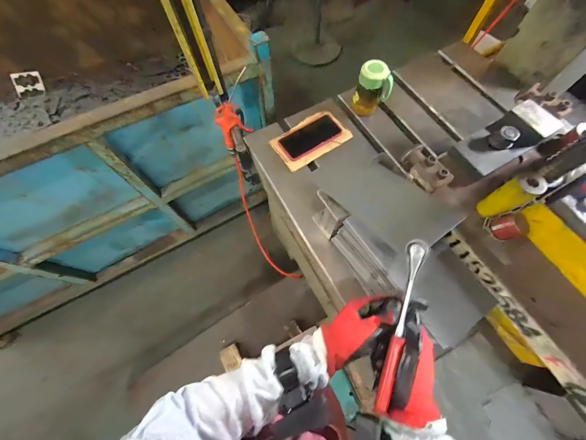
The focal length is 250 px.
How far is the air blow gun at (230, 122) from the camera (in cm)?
71.9
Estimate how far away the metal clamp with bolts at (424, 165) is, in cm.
47.2
